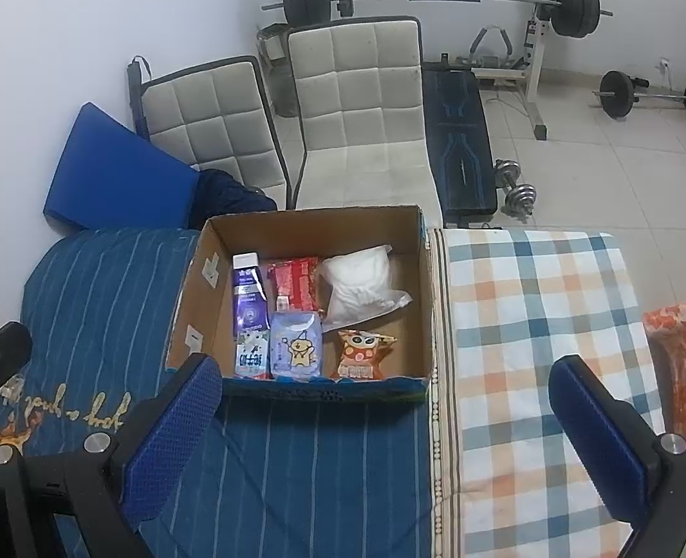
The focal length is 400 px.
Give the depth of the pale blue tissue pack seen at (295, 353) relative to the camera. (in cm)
Close to 56.5 cm.

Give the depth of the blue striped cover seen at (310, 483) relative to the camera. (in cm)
Close to 48.1 cm.

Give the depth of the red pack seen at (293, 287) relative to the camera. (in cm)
Close to 62.0 cm.

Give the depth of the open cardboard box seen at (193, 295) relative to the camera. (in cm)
Close to 56.7 cm.

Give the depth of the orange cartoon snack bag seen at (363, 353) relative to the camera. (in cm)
Close to 55.7 cm.

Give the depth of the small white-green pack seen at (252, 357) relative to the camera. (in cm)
Close to 57.1 cm.

